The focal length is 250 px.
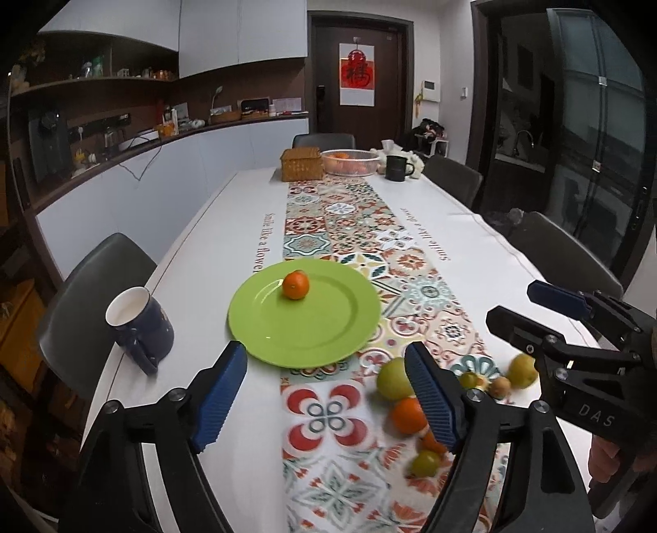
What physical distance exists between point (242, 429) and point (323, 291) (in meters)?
0.239

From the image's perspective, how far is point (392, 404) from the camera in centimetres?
25.2

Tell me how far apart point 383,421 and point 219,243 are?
49.4 cm

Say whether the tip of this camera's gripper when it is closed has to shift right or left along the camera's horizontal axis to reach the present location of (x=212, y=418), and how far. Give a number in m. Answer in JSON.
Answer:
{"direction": "left", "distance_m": 0.041}

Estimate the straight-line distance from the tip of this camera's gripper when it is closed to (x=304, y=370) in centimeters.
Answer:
18.1

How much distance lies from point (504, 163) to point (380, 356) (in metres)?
2.184

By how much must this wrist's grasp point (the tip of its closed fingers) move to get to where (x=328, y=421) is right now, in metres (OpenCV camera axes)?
(0.004, 0.118, 0.109)

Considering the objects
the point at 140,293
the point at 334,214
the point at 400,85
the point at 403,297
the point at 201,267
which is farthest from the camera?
the point at 400,85

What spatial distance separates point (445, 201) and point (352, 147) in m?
0.758

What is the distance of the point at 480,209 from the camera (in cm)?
180.4

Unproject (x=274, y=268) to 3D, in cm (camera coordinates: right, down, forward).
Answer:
(-8.6, -1.7, 42.4)

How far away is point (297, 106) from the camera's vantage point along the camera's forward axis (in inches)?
68.60

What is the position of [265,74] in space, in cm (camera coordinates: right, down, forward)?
(-50.4, -171.0, 154.4)

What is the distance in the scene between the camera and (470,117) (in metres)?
1.424

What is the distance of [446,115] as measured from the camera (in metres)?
1.724

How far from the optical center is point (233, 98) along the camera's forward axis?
5.367 feet

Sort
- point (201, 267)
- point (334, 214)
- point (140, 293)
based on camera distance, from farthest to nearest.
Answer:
point (334, 214) > point (201, 267) > point (140, 293)

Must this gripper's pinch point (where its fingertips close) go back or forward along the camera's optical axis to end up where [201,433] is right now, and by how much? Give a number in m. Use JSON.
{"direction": "back", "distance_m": 0.066}

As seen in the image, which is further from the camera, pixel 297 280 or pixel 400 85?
pixel 400 85

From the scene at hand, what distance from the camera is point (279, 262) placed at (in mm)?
475

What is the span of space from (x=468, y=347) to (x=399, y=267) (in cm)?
20.3

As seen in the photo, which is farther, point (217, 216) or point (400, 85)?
point (400, 85)

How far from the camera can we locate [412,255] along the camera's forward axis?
0.489 m

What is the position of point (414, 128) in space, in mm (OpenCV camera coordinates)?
(827, -1402, 1945)

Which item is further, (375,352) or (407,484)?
(375,352)

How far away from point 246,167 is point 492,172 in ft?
6.543

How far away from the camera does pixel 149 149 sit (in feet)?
3.165
